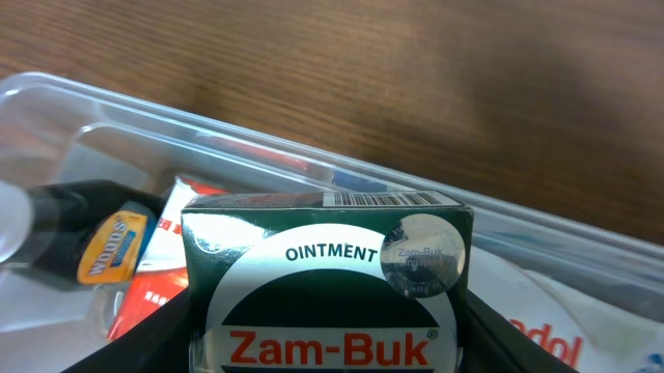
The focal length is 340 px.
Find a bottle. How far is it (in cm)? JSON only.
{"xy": [77, 226], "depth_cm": 13.8}
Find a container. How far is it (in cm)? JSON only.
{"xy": [84, 134], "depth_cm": 15.0}
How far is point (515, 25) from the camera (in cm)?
22.1
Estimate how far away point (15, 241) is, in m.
0.117
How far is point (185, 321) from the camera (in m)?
0.073
